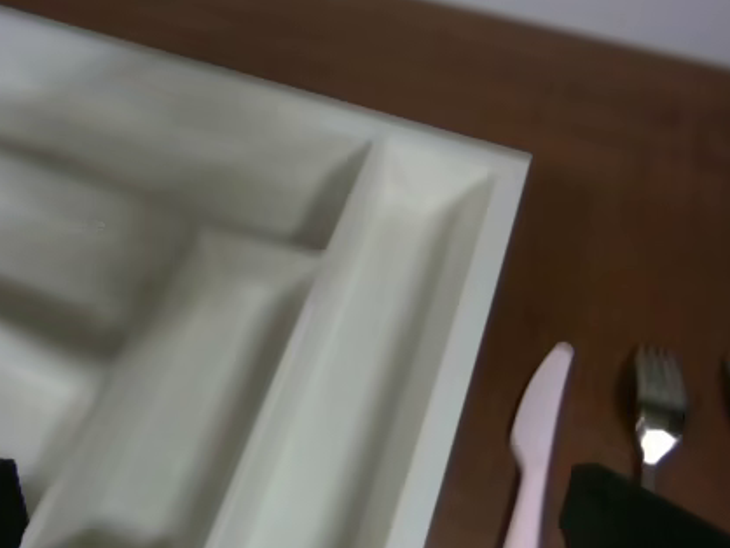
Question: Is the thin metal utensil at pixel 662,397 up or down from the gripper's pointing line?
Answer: down

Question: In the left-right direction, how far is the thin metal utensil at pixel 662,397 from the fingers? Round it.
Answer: 22 centimeters right

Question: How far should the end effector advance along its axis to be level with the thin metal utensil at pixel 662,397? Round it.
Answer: 20 centimeters

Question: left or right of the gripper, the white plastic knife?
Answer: right

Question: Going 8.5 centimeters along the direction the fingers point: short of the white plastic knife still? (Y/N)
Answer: Y

